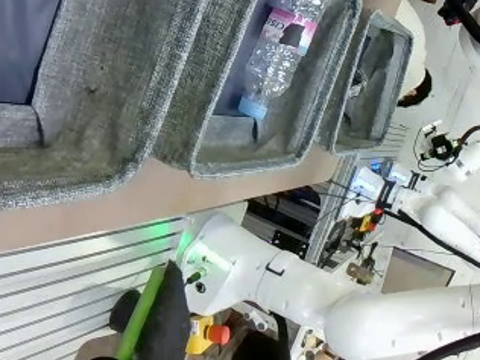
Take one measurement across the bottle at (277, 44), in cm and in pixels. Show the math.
Physical size ≈ 5.0 cm
Edge pixels: (259, 37), (301, 55)
Apparent size = √((301 - 259)² + (55 - 37)²) = 46 px
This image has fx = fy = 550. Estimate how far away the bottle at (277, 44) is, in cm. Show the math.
Depth = focal length · physical size / apparent size = 550 · 5.0 / 46 = 59.8 cm
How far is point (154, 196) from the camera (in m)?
0.545
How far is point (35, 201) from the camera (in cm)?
27.0
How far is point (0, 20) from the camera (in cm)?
29.3
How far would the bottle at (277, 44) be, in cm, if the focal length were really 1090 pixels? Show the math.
Depth = focal length · physical size / apparent size = 1090 · 5.0 / 46 = 118.5 cm
